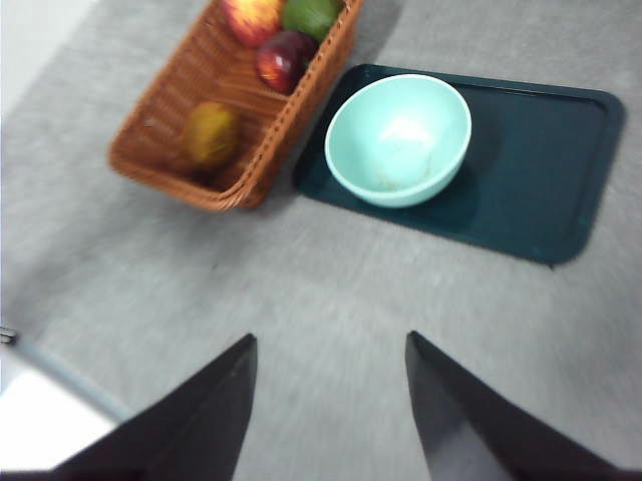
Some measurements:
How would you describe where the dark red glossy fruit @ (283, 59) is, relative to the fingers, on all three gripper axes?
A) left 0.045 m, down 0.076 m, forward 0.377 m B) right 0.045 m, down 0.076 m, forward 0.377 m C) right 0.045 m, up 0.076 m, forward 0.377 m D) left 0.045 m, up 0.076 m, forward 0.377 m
D
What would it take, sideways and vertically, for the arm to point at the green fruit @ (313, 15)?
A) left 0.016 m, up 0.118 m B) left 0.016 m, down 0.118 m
A
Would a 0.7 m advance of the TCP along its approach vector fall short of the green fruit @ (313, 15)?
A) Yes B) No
B
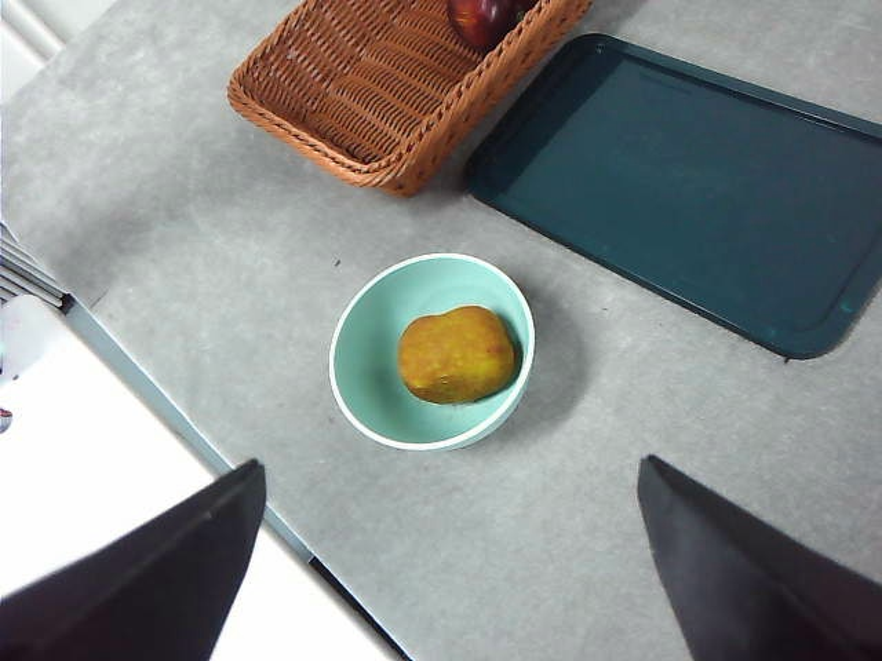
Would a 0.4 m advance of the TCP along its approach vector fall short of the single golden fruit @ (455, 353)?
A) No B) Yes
A
